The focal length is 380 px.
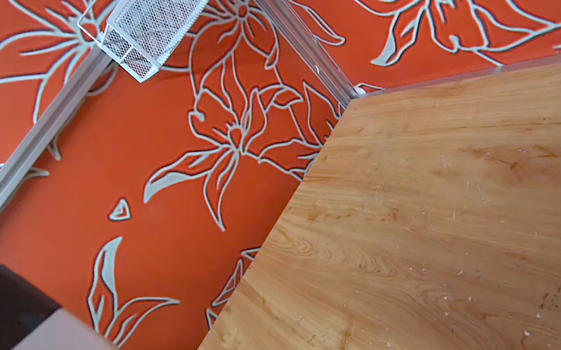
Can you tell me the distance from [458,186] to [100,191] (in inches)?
22.64

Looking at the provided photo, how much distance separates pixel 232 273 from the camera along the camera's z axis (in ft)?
2.595

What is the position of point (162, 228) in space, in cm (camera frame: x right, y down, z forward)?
(-22.7, 9.9, 71.9)

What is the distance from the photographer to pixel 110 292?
2.220ft

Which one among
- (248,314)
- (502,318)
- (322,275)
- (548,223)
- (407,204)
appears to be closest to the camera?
(502,318)

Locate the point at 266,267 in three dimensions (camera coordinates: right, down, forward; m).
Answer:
(-0.029, 0.170, 0.716)

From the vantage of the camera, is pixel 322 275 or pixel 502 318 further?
pixel 322 275

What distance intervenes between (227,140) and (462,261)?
50.1 cm

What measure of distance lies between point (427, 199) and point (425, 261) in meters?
0.097

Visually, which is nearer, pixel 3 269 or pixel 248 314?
pixel 3 269

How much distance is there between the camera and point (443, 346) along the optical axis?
378 millimetres

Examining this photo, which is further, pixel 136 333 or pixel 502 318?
pixel 136 333

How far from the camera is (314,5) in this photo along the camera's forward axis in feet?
2.505

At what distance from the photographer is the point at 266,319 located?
61.9cm

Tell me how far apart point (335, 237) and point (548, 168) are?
0.995 ft

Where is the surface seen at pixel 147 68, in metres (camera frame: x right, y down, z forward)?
(-0.209, -0.152, 0.616)

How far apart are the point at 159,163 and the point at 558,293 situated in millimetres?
624

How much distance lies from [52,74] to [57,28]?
68mm

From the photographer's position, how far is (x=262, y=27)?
2.668 ft

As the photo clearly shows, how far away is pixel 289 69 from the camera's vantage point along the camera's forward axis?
0.847 meters

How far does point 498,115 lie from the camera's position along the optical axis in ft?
1.726

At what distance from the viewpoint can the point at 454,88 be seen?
63.0 centimetres

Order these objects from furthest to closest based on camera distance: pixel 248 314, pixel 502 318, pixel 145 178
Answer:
pixel 145 178, pixel 248 314, pixel 502 318
